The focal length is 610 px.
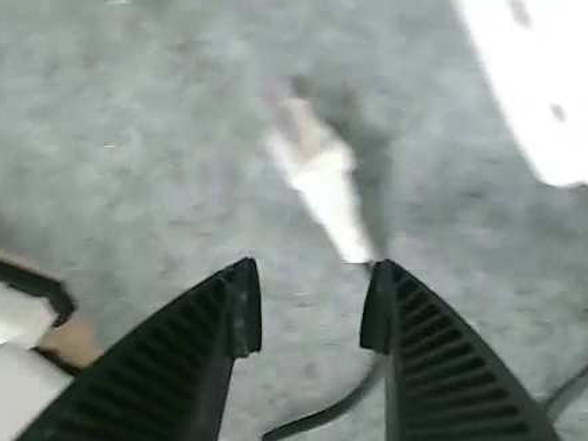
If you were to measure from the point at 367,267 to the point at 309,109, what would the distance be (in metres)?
0.053

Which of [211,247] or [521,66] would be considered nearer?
[521,66]

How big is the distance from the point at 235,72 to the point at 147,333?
0.069 meters

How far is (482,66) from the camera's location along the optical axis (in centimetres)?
13.1

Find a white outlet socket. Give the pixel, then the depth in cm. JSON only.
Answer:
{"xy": [575, 37], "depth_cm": 10.6}

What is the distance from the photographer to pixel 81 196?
184mm

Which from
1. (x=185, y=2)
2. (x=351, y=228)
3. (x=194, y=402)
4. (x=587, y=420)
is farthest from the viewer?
(x=587, y=420)

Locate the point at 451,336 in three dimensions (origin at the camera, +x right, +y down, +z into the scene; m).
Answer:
(0.028, 0.020, 0.107)

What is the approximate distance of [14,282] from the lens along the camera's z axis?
0.688ft

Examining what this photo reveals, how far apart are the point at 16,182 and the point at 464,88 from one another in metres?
0.135

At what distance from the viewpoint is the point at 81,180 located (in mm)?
180

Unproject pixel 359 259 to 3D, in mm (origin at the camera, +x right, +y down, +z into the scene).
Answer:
(19, 11, 174)

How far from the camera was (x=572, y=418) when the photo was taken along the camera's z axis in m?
0.199

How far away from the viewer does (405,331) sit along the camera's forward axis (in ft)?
0.361

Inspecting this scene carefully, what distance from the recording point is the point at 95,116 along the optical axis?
0.538 feet

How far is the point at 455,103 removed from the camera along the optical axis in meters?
0.138

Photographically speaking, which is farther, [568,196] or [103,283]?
[103,283]

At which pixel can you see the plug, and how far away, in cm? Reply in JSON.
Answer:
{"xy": [320, 175], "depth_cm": 15.4}
